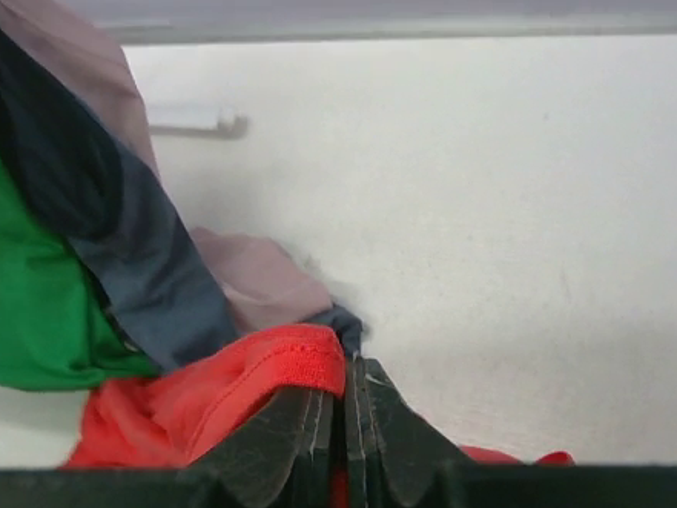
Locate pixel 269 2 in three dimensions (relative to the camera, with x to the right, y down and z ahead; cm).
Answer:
(-7.8, -28.5, 69.8)

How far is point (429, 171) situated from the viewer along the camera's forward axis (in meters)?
0.531

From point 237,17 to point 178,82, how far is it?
105 millimetres

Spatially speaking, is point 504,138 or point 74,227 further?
point 504,138

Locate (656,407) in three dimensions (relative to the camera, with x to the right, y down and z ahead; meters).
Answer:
(0.214, 0.104, 0.399)

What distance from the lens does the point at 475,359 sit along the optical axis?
17.75 inches

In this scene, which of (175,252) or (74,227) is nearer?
(74,227)

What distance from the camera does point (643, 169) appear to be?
471mm

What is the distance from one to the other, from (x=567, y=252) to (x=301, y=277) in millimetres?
215

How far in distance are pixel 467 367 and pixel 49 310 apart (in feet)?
1.018

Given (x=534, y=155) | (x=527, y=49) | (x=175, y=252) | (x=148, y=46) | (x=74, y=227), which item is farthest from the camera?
(x=148, y=46)

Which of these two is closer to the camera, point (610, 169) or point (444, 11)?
point (610, 169)

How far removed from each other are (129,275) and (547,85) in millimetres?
382

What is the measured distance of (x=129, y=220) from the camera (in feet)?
1.413

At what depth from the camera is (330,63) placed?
0.620 m

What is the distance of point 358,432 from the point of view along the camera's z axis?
9.4cm

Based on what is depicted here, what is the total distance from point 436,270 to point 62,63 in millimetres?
311

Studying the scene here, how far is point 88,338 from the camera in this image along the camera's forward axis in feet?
1.434

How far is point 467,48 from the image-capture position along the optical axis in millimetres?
573

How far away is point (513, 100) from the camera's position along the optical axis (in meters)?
0.534

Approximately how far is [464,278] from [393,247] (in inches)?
2.62

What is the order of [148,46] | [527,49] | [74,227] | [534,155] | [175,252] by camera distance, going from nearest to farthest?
1. [74,227]
2. [175,252]
3. [534,155]
4. [527,49]
5. [148,46]

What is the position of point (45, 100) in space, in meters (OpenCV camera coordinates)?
(-0.186, -0.097, 0.386)
